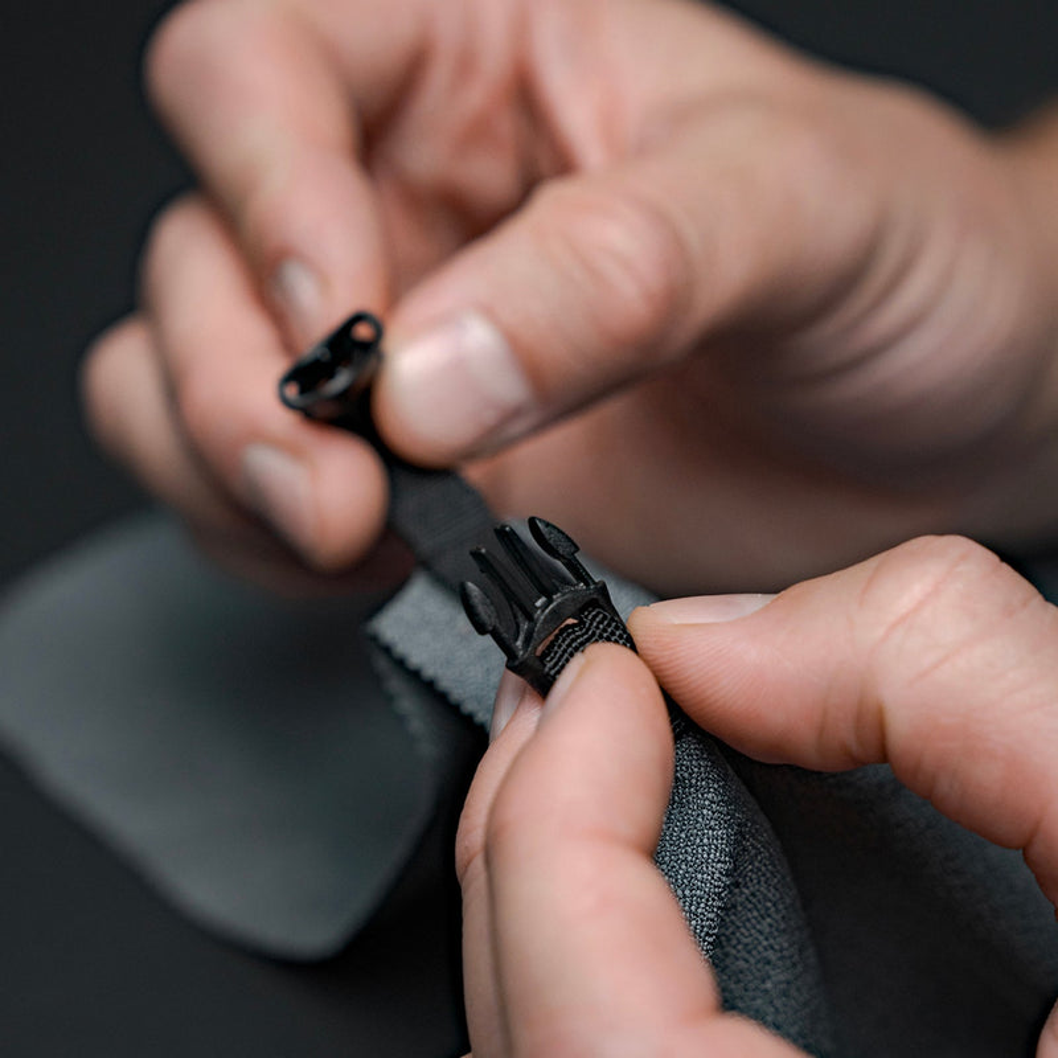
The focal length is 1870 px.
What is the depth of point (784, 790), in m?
0.21
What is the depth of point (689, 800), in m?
0.21
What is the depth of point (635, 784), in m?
0.20
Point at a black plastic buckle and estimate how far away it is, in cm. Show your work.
Position in the image: (540, 603)
Opposite edges: (493, 530), (579, 651)
Span in pixels = √((579 − 493)² + (651 − 530)²) = 148 px
Physical span ≈ 1.7 cm
Distance = focal length × physical span ÷ span in pixels = 1870 × 1.7 ÷ 148 = 21.5 cm
